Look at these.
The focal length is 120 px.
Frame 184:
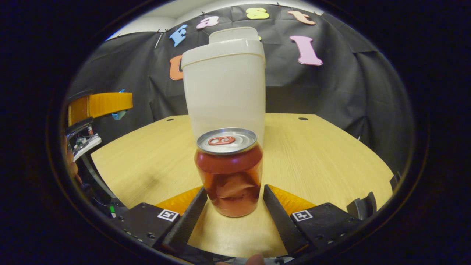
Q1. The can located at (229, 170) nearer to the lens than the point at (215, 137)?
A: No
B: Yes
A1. B

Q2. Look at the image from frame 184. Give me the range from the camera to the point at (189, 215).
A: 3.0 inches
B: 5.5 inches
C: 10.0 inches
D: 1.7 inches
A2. A

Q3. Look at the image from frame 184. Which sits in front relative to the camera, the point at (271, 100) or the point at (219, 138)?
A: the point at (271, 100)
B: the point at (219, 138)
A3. B

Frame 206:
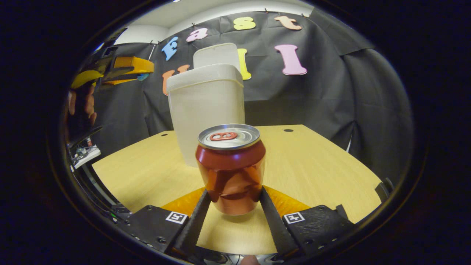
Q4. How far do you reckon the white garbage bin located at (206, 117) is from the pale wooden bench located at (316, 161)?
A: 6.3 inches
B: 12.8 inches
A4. B

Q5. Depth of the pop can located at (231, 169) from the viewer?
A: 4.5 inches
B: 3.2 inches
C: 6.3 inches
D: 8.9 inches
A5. B

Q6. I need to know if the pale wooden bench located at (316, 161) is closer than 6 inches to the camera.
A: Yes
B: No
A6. B

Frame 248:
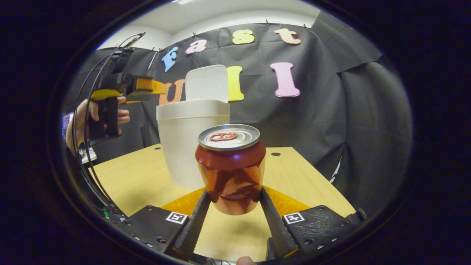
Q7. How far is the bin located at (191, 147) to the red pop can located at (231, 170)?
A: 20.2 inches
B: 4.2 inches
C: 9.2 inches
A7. C

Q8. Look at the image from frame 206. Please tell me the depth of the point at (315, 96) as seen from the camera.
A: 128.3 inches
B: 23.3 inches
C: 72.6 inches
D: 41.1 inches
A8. B

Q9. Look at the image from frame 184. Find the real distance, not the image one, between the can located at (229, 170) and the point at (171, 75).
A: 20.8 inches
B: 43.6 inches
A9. B

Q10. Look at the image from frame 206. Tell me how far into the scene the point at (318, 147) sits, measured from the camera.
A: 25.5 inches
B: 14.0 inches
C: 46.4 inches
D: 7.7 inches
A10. B

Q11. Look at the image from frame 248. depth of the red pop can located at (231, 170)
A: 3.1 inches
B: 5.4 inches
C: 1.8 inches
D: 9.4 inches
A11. A

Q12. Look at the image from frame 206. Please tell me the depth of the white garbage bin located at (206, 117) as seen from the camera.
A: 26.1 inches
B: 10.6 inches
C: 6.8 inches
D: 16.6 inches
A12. B

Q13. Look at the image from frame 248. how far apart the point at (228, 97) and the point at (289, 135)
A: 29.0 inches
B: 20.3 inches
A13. B

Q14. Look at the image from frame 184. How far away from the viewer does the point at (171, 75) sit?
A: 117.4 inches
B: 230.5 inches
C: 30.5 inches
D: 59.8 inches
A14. C

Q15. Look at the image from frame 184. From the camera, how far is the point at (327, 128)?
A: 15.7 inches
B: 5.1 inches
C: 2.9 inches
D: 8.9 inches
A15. A

